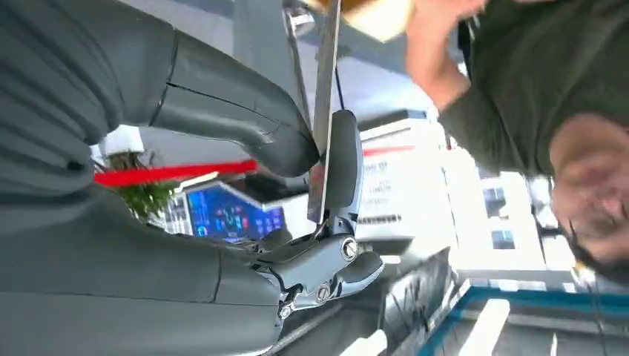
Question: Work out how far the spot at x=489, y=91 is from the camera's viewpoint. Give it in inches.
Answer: 27.1 inches from the camera.

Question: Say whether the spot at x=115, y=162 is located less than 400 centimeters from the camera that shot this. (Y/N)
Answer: Y

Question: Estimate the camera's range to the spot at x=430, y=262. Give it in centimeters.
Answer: Depth: 306.8 centimeters.

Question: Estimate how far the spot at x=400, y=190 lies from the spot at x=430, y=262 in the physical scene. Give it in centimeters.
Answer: ~178.4 centimeters

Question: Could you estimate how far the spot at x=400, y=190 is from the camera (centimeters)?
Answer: That's 472.6 centimeters.

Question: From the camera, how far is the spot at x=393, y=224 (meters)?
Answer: 4.821 meters.

